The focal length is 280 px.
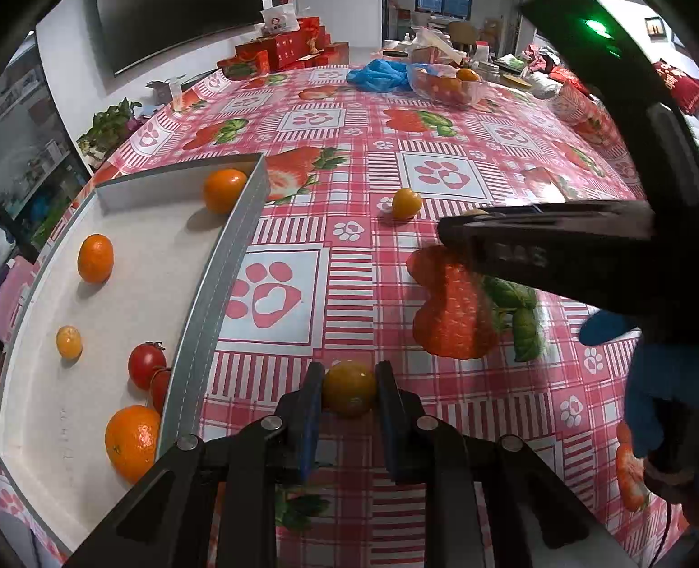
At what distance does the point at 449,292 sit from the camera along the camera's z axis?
0.15 metres

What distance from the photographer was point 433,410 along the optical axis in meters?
0.12

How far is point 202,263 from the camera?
16.6 centimetres

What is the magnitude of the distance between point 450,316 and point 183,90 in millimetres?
2189

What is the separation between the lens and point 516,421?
109 millimetres

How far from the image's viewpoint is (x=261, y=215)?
19.4cm

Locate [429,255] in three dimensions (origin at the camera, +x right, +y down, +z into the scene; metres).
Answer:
(0.050, -0.018, 0.168)

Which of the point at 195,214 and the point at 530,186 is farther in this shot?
the point at 530,186

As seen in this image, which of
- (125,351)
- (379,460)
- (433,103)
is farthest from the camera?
(433,103)

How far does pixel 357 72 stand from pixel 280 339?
1.496ft

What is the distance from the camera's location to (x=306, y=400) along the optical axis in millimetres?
86

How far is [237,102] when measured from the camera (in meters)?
0.37

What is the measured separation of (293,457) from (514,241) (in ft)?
0.31

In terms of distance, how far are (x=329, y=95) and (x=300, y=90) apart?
68 mm

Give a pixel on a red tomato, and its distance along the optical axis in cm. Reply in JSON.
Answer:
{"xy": [145, 365], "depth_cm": 10.7}

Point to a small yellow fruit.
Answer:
[69, 342]

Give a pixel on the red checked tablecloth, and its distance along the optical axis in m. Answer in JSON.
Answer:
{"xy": [348, 270], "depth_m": 0.163}

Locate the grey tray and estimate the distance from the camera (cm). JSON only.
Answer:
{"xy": [212, 302], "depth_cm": 13.0}

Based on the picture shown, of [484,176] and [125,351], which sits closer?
[125,351]

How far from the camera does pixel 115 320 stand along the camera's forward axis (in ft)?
0.46

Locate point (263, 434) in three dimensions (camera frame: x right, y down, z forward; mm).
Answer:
(-24, 42, 68)

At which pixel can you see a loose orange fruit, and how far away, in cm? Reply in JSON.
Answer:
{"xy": [406, 204], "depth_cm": 17.6}
